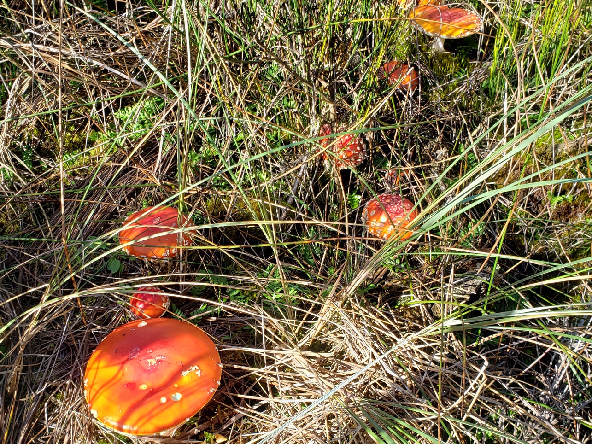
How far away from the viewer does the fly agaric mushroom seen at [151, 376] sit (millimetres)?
Looks like 691 millimetres.
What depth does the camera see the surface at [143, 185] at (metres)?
The depth is 0.917 metres.
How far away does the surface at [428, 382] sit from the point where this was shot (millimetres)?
It's roughly 749 millimetres from the lens.
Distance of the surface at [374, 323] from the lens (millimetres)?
About 800 millimetres.
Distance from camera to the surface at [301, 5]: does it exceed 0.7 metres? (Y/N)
Y.
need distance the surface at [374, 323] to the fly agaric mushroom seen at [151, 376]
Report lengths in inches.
They're about 10.8 inches apart.
